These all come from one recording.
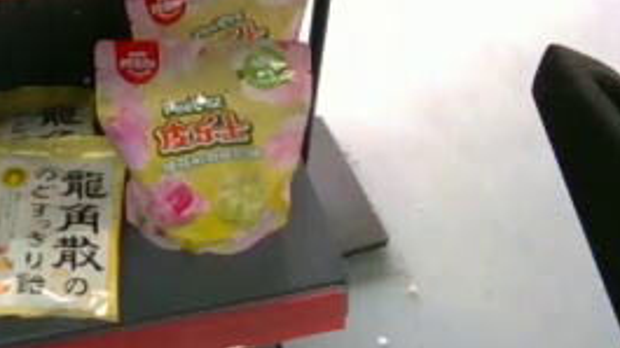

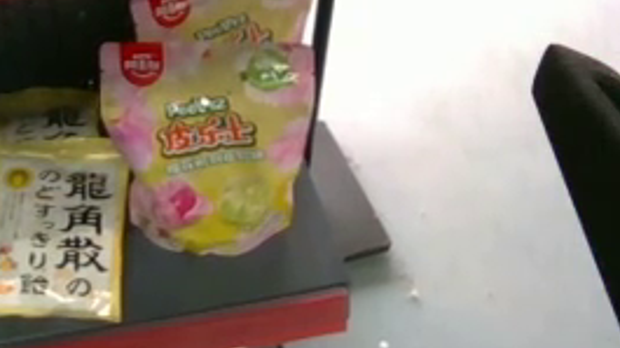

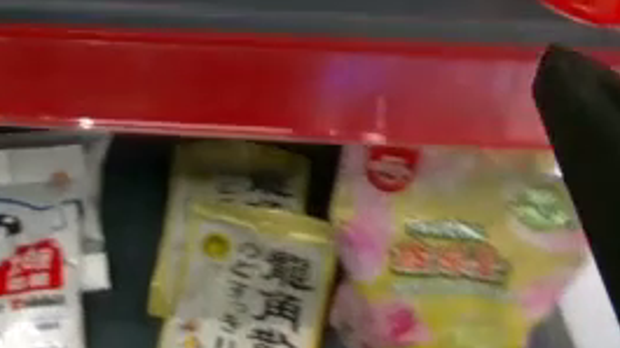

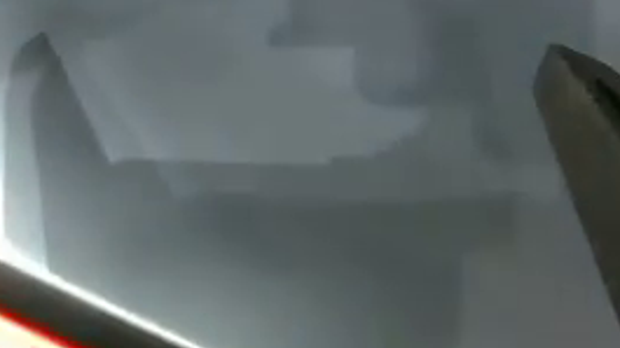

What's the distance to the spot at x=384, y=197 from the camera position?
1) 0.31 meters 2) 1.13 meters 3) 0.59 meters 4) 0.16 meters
4
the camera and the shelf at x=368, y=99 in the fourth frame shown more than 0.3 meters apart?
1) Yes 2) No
2
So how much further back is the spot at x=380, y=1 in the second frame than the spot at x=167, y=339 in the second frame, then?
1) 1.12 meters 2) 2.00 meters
1
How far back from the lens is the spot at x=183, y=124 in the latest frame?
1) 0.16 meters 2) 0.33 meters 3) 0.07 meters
1
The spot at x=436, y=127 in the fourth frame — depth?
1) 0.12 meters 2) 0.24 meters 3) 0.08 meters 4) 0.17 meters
4
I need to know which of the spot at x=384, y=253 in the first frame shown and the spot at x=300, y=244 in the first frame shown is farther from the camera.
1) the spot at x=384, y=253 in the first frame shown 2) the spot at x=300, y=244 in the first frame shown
1
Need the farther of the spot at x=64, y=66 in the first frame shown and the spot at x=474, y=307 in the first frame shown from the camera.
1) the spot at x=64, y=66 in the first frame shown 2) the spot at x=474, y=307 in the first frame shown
2
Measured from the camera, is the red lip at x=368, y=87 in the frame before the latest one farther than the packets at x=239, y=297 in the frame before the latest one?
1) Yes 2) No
2
